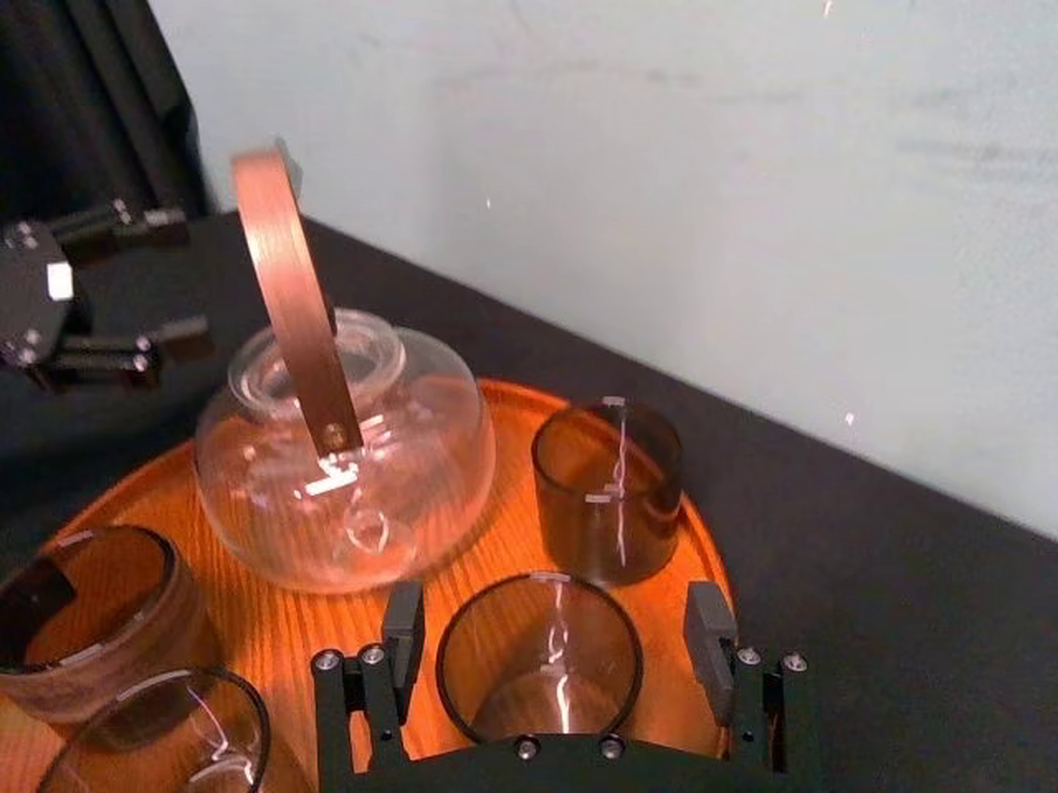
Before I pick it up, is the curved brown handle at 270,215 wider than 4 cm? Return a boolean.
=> false
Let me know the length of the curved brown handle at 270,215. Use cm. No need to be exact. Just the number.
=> 11
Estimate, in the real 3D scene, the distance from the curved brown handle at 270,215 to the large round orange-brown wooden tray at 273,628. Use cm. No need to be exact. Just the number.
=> 18
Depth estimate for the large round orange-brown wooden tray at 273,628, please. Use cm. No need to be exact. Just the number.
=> 29
